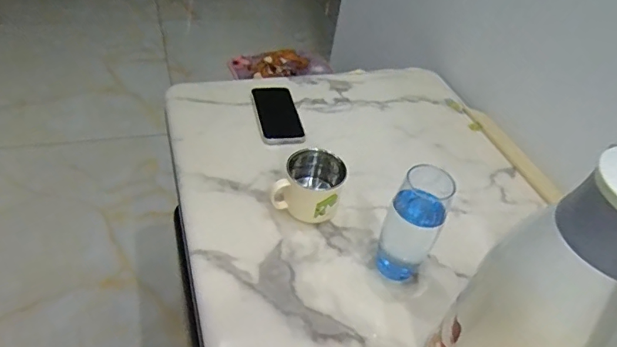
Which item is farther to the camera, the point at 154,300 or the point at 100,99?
the point at 100,99

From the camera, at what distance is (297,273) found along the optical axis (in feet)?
1.994

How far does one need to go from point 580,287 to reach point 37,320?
1.036 metres

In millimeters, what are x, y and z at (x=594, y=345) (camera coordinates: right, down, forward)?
(210, 126, 358)

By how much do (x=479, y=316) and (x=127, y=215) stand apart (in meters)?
0.989

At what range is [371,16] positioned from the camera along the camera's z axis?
5.183 ft

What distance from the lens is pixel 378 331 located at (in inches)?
22.07

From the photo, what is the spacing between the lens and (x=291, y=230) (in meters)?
0.658

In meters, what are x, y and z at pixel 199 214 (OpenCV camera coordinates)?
(-0.155, 0.058, 0.665)

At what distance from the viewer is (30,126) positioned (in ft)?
4.629

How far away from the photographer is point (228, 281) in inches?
23.09

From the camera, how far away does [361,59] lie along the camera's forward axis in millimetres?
1672

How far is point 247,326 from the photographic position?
21.65 inches

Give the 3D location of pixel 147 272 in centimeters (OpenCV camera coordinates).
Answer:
(-37.9, 23.1, 109.9)

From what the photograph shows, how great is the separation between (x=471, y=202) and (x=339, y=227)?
22.3cm

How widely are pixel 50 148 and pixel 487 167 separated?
47.05 inches

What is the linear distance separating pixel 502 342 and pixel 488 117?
1.968ft

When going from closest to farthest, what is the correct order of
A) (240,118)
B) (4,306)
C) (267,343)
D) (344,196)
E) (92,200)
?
(267,343)
(344,196)
(240,118)
(4,306)
(92,200)

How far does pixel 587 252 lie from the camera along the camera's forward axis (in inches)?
13.88

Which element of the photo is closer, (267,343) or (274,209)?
(267,343)

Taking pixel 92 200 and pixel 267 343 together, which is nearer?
pixel 267 343

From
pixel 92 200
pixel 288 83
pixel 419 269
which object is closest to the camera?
pixel 419 269

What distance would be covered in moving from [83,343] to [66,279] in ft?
0.563
